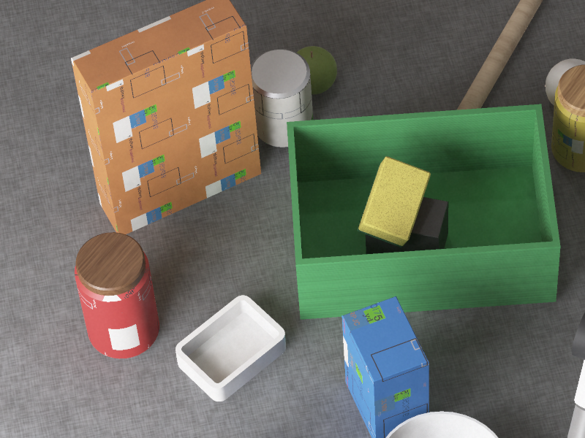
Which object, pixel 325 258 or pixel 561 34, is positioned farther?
pixel 561 34

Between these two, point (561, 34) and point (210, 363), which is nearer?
point (210, 363)

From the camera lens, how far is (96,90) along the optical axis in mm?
2740

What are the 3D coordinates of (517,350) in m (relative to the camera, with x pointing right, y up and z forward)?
(0.260, -0.152, 2.874)

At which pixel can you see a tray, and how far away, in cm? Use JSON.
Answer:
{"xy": [230, 348], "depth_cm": 288.9}

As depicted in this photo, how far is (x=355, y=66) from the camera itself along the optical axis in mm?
3110

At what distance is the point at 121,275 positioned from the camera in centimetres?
277.4

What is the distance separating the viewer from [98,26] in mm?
3164

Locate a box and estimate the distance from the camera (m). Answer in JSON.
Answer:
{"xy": [385, 366], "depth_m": 2.696}

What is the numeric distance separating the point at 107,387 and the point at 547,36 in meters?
0.73

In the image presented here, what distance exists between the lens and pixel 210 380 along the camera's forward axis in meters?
2.83

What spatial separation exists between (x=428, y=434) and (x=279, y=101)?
0.45 metres

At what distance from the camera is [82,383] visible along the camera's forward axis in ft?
9.44

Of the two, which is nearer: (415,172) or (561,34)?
(415,172)

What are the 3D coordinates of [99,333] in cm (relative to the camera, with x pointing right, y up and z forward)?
(-22.2, -13.2, 285.0)

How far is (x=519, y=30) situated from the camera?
310.2cm

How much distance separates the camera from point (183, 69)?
2.79m

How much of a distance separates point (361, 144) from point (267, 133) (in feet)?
0.44

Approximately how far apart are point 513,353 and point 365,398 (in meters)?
0.21
